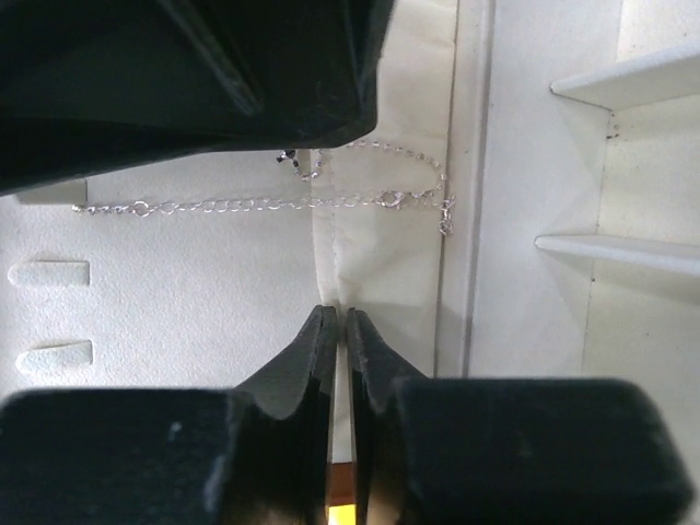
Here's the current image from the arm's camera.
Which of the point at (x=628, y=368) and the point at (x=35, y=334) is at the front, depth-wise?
point at (x=35, y=334)
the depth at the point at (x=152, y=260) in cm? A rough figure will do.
13
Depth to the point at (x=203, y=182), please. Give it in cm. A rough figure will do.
13
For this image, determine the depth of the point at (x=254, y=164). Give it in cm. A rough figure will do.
14
